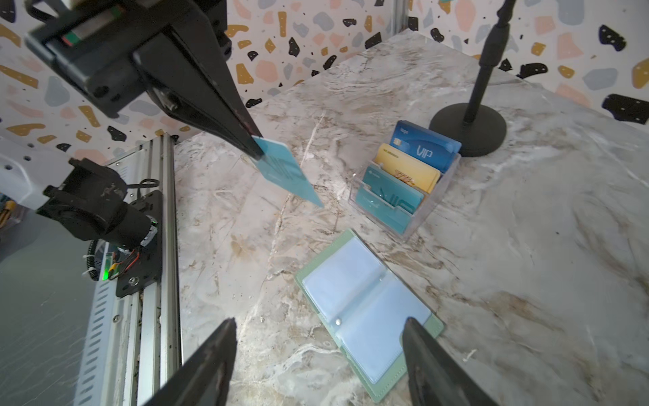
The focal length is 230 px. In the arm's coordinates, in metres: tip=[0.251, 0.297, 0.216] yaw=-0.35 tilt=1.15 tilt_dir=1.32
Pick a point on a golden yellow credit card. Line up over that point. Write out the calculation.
Golden yellow credit card: pixel (404, 166)
Where the gripper would land: (354, 368)
Gap right in the image ≈ 0.094 m
Gap up in the image ≈ 0.209 m
Image right, in the arm's axes = (cos(yaw), sin(yaw)) = (cos(-0.35), sin(-0.35)) = (0.939, -0.343)
Image up, in the arm's axes = (-sin(yaw), cos(yaw)) = (0.343, 0.939)
Move = gap right * image right + gap up * image up = 0.094 * (0.939, -0.343) + 0.209 * (0.343, 0.939) = (0.160, 0.164) m
New position = tip + move = (0.251, 0.297) + (0.160, 0.164) = (0.411, 0.461) m
Distance to move = sqrt(0.160^2 + 0.164^2) = 0.229 m
Lined up before the move (within 0.02 m)? 0.229 >= 0.02, so no
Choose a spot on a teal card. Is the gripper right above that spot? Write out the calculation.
Teal card: pixel (278, 166)
Where the gripper would land: (354, 368)
Gap right in the image ≈ -0.029 m
Gap up in the image ≈ 0.101 m
Image right, in the arm's axes = (cos(yaw), sin(yaw)) = (cos(-0.35), sin(-0.35)) = (0.939, -0.343)
Image up, in the arm's axes = (-sin(yaw), cos(yaw)) = (0.343, 0.939)
Move = gap right * image right + gap up * image up = -0.029 * (0.939, -0.343) + 0.101 * (0.343, 0.939) = (0.007, 0.105) m
New position = tip + move = (0.251, 0.297) + (0.007, 0.105) = (0.258, 0.402) m
Distance to move = sqrt(0.007^2 + 0.105^2) = 0.105 m
Lined up (within 0.02 m)? 0.105 >= 0.02, so no
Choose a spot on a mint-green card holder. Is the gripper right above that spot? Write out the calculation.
Mint-green card holder: pixel (363, 303)
Where the gripper would land: (354, 368)
Gap right in the image ≈ 0.018 m
Gap up in the image ≈ 0.059 m
Image right, in the arm's axes = (cos(yaw), sin(yaw)) = (cos(-0.35), sin(-0.35)) = (0.939, -0.343)
Image up, in the arm's axes = (-sin(yaw), cos(yaw)) = (0.343, 0.939)
Move = gap right * image right + gap up * image up = 0.018 * (0.939, -0.343) + 0.059 * (0.343, 0.939) = (0.037, 0.049) m
New position = tip + move = (0.251, 0.297) + (0.037, 0.049) = (0.288, 0.346) m
Distance to move = sqrt(0.037^2 + 0.049^2) = 0.061 m
Lined up (within 0.02 m)? 0.061 >= 0.02, so no
